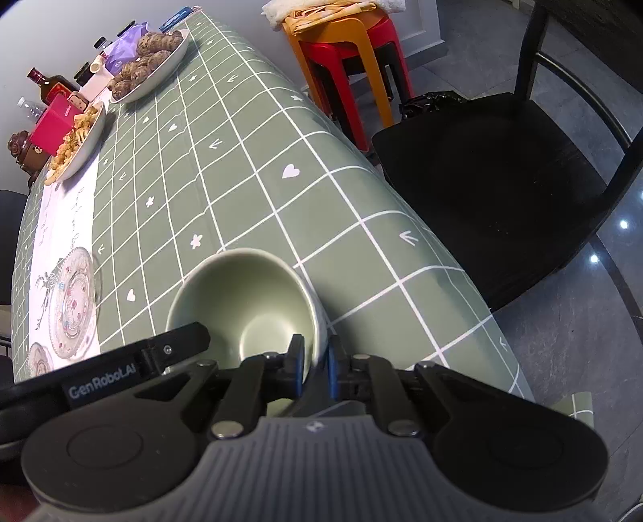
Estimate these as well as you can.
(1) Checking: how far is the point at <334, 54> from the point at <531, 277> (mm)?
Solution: 726 mm
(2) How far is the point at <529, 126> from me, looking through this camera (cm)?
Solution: 48.6 cm
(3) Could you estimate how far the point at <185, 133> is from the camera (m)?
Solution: 0.309 m
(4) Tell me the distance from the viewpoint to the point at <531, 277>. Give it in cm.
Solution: 42.0 cm
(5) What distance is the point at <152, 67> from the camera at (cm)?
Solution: 34.8 cm
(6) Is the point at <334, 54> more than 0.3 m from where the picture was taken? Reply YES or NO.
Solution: YES
